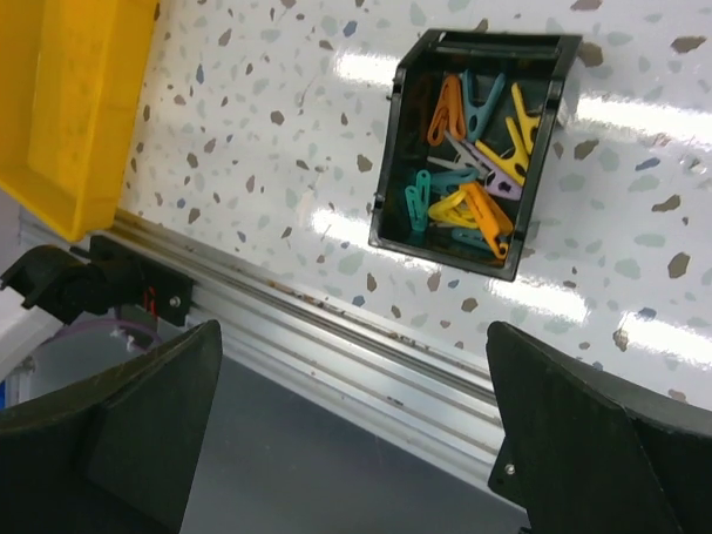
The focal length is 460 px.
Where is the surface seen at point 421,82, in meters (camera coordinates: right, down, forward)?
(0.054, -0.150, 0.377)

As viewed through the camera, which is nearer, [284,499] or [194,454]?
[194,454]

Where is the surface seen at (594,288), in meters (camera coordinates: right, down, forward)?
(0.197, 0.017, 0.379)

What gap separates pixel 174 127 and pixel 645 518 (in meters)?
0.609

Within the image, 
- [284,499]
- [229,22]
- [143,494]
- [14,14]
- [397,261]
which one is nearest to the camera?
[143,494]

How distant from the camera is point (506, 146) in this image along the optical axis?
388 millimetres

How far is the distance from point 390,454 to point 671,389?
0.272 meters

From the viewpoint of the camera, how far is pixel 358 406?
0.502 m

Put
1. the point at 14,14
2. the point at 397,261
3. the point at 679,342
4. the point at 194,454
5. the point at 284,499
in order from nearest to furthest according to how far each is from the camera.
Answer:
the point at 194,454
the point at 679,342
the point at 397,261
the point at 284,499
the point at 14,14

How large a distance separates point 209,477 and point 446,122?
1.819 feet

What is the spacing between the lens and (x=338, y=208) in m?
0.481

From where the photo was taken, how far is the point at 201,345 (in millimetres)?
128

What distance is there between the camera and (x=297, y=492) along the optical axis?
561mm

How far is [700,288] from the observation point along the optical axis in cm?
34.5

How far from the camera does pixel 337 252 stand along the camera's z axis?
1.606 ft

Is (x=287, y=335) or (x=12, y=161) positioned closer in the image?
(x=287, y=335)

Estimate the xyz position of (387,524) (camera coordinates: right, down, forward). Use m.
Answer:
(0.035, 0.286, 0.505)

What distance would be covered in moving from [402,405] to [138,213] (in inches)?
17.09

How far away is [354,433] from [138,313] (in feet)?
1.190

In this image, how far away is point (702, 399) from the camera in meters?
0.355

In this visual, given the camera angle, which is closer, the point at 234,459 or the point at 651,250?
the point at 651,250

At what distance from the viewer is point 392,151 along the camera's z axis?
1.189 feet

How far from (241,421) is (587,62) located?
53.8cm
